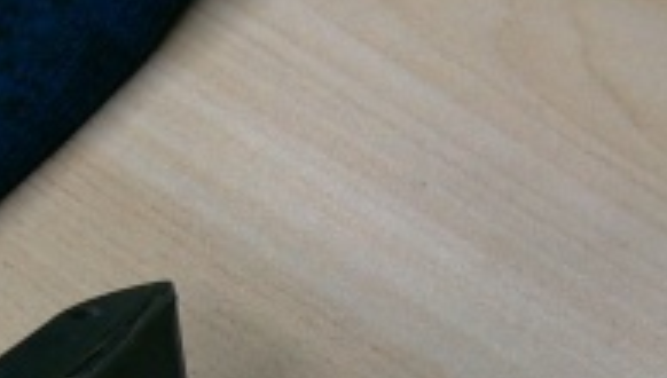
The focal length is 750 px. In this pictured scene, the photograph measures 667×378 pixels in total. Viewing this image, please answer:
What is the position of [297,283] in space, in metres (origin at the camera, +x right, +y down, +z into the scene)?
(-0.005, 0.014, 0.112)

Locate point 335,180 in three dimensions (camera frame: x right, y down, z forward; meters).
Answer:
(0.001, -0.001, 0.120)

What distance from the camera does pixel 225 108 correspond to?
5.19 inches

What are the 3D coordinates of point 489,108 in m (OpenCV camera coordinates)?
(0.026, -0.013, 0.123)

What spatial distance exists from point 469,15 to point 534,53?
0.047ft

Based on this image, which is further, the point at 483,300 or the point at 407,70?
the point at 407,70

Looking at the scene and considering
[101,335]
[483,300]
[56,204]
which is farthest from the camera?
[56,204]

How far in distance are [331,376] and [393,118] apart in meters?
0.045

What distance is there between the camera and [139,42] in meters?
0.140

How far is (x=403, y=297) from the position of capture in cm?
10.7

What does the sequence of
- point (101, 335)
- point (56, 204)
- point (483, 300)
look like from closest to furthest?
point (101, 335), point (483, 300), point (56, 204)

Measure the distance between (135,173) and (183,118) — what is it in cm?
1.2

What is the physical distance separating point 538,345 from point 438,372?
14mm

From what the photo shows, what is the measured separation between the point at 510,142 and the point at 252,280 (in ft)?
0.149

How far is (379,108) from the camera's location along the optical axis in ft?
0.415

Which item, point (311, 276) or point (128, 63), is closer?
point (311, 276)

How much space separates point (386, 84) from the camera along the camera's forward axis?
0.129 meters

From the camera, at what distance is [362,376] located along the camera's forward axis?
0.102m

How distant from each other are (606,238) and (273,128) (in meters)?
0.057

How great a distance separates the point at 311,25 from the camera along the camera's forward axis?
0.139m

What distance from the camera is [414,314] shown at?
0.347 feet

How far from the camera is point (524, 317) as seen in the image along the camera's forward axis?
102 millimetres

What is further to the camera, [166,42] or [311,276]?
[166,42]
